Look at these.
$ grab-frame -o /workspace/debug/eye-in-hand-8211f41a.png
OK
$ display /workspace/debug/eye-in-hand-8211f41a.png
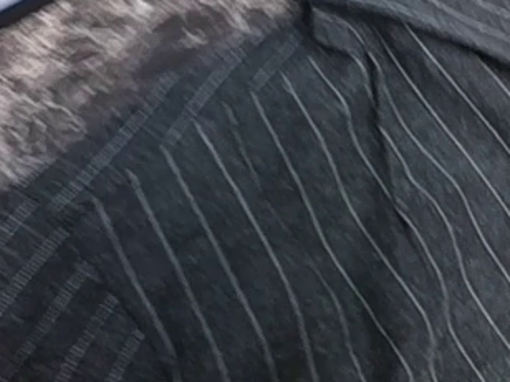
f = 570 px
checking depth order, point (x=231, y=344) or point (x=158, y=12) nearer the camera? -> Point (x=231, y=344).
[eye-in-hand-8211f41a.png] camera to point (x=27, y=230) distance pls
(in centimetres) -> ~14.6 cm.
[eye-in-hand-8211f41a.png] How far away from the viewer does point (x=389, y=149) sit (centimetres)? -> ~16.2 cm.
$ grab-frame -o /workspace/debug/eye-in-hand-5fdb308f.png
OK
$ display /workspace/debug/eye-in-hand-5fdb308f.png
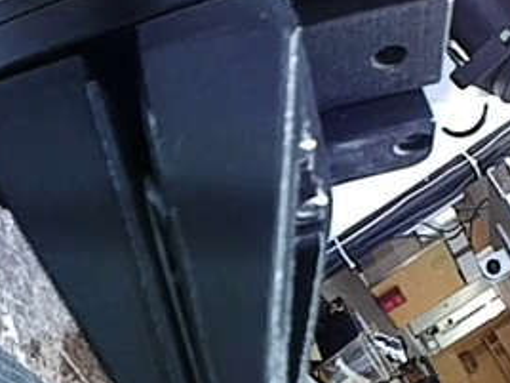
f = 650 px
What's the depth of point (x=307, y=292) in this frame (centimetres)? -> ~11.8 cm.
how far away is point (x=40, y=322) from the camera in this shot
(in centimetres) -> ~41.3 cm.
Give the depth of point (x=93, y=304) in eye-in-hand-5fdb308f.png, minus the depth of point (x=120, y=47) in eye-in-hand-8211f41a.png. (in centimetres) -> -11.9 cm.
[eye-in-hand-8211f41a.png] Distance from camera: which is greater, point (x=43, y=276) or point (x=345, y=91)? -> Point (x=345, y=91).
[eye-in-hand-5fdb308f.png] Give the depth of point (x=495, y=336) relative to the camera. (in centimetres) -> ~430.1 cm.
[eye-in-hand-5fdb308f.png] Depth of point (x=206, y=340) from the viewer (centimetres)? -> ~8.0 cm.
